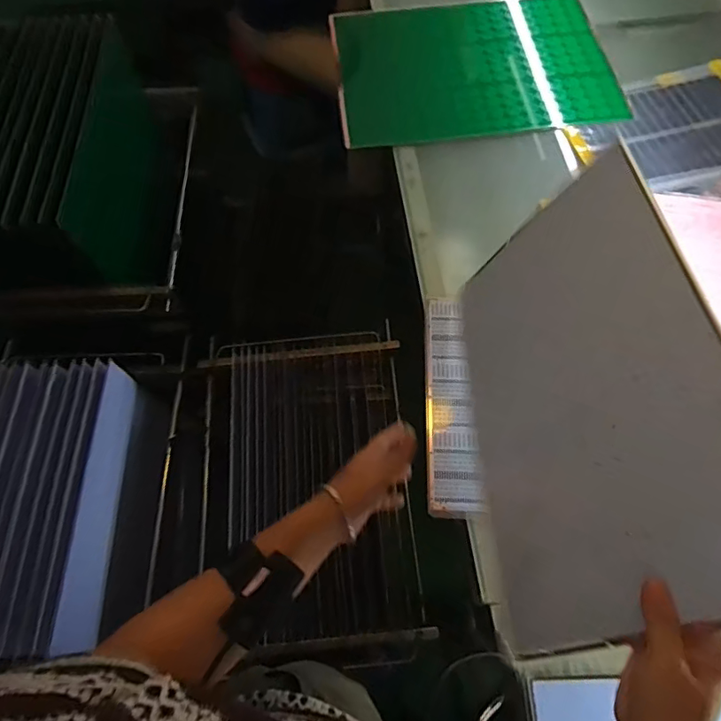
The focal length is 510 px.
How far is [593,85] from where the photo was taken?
994 millimetres

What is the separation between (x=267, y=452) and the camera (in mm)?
864

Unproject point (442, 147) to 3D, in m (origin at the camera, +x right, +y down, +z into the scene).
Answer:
(0.157, -0.407, 0.985)

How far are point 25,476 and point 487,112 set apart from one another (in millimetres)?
1030

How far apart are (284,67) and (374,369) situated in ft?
3.155

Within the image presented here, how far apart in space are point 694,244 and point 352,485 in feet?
2.354

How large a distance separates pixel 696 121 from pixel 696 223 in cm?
25.8

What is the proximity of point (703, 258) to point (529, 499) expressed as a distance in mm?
565

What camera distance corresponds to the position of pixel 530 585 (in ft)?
1.676

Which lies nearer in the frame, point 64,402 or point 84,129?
point 64,402

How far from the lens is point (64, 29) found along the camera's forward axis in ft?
3.166

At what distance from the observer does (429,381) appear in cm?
74.4

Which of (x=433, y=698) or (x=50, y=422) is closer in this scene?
(x=50, y=422)

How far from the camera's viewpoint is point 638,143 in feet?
3.086

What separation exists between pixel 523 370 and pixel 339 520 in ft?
0.905

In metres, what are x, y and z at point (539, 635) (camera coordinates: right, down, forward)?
(0.171, 0.262, 0.491)

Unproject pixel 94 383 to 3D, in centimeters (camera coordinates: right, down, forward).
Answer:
(-46.2, 3.9, 89.4)

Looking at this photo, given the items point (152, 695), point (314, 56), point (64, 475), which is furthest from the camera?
point (314, 56)

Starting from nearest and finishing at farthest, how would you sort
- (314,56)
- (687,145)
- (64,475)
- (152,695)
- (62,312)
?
(152,695) → (64,475) → (687,145) → (62,312) → (314,56)

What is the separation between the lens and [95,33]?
99.5 centimetres

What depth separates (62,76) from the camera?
0.925 meters

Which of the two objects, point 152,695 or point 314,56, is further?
point 314,56

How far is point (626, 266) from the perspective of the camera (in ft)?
1.612
